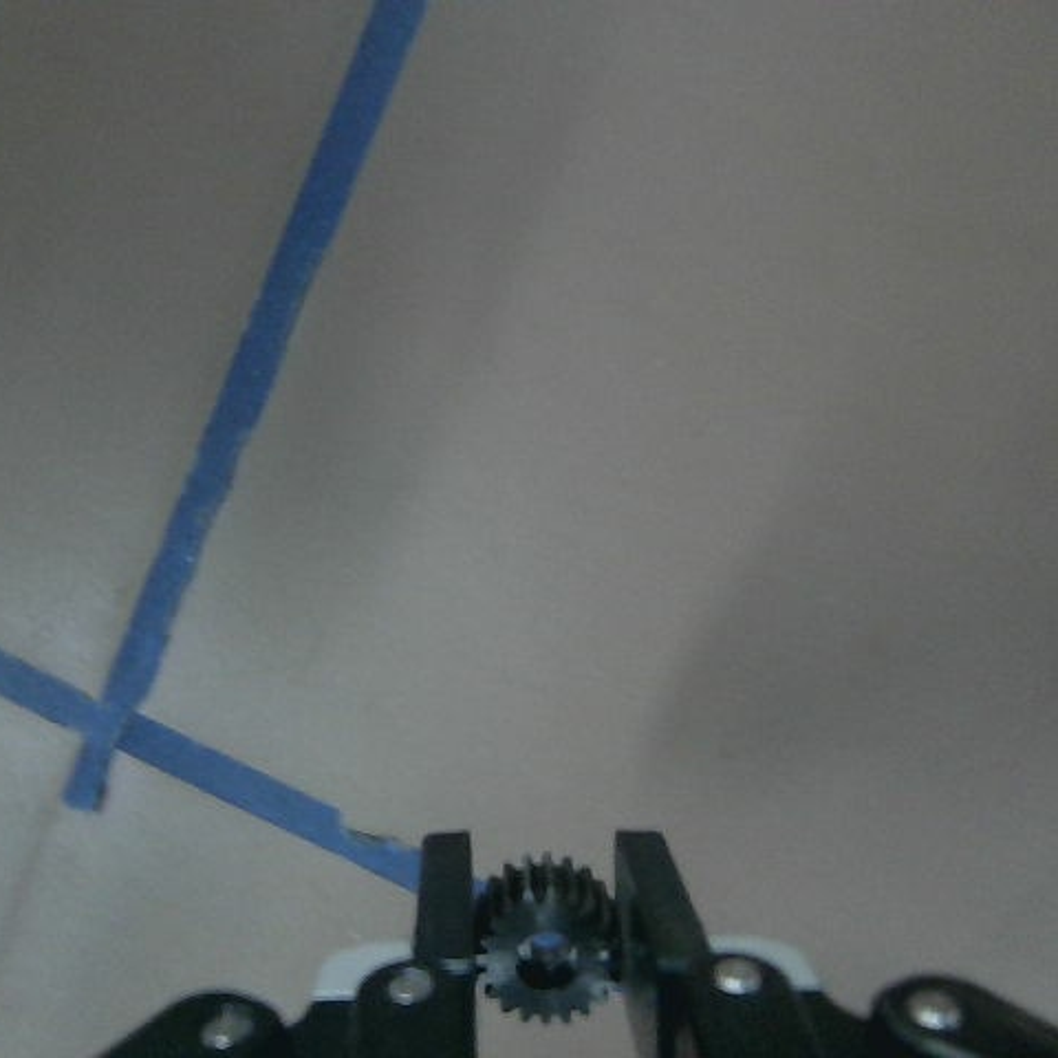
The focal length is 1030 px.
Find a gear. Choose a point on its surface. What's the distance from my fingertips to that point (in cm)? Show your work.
Where the fingertips would meet: at (542, 898), depth ≈ 16.0 cm
Gear: at (547, 935), depth ≈ 13.5 cm
Forward = object depth - fingertip depth = 13.5 - 16.0 = -2.5 cm
Right of the fingertips ≈ -0.1 cm
Down from the fingertips ≈ -0.4 cm
Straight-line distance = √(forward² + right² + down²) = √((-2.5)² + (-0.1)² + (-0.4)²) = 2.5 cm
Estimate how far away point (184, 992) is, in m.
0.238
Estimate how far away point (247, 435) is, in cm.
21.8
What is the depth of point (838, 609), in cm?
20.8
